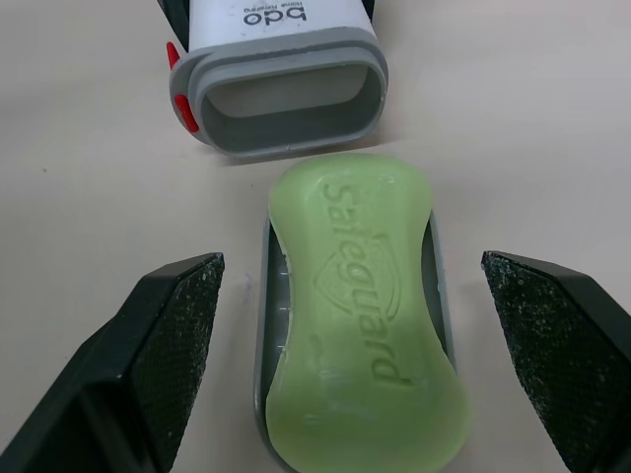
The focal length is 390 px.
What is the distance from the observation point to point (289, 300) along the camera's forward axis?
11.0cm

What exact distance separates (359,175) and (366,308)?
38mm

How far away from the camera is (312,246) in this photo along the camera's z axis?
98mm

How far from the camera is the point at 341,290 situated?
0.092 metres

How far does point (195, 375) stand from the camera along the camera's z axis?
0.080m

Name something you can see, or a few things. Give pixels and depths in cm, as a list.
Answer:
- green soap bar (367, 324): 8.7 cm
- grey tray (265, 330): 10.6 cm

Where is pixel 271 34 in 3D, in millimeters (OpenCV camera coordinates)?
(-13, -59, 111)

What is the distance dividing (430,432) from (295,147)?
0.094 metres

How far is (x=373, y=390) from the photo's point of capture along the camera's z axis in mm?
81

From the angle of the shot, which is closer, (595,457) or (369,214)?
(595,457)

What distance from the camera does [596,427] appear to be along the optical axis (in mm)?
62

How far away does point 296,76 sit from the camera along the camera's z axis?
0.119 metres

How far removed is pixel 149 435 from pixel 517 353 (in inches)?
2.94

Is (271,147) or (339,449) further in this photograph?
(271,147)

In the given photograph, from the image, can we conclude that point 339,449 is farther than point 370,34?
No

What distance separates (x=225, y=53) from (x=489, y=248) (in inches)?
3.76

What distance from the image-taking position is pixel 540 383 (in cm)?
7.6

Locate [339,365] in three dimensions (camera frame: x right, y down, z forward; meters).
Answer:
(0.005, 0.028, 0.084)
